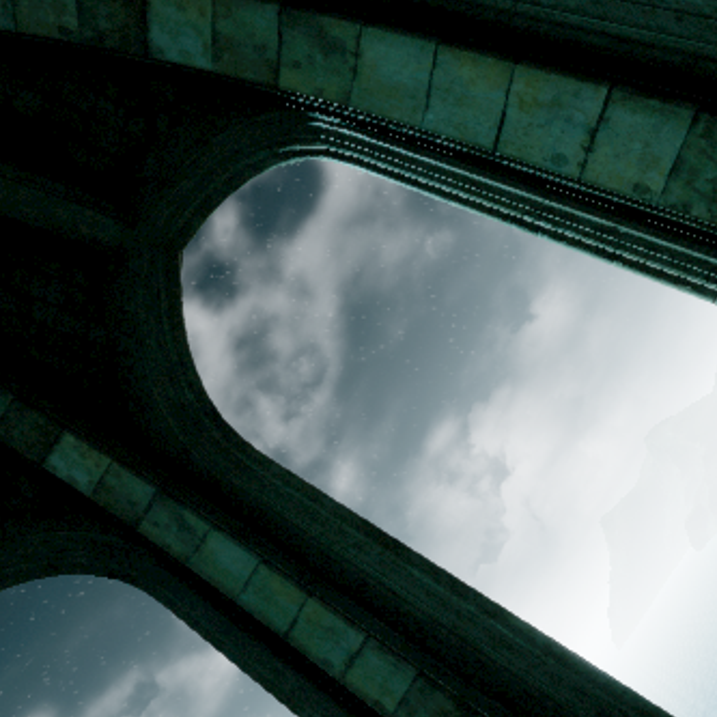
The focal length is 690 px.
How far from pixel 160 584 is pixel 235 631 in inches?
29.7

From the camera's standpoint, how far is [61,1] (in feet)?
14.6

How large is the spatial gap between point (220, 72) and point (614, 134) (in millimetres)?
2309

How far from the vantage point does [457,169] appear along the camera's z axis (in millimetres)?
4272

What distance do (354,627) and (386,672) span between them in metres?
0.35

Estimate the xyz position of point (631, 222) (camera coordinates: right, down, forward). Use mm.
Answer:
(1394, -659, 3779)

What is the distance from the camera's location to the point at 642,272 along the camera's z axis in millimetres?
3921

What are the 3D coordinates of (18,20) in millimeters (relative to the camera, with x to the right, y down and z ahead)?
(-2098, -2018, 4539)

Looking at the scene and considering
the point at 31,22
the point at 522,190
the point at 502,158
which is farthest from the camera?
the point at 31,22

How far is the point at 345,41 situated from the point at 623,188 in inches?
65.4

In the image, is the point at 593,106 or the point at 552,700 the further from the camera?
the point at 552,700

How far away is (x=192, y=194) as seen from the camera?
5412 mm

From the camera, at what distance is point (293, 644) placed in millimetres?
4206

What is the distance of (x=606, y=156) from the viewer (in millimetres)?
3424

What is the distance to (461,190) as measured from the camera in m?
4.37

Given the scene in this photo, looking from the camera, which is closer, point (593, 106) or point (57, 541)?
point (593, 106)

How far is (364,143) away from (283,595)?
296cm

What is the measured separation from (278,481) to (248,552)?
65 cm

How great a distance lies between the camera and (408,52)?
3.82 metres

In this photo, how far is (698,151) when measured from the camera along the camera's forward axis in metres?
3.19

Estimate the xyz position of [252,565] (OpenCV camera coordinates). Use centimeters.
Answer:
(-72, 141, 448)

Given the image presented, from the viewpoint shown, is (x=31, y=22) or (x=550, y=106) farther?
(x=31, y=22)

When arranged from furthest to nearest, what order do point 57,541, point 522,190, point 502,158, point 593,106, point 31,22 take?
point 57,541 > point 31,22 > point 522,190 > point 502,158 > point 593,106
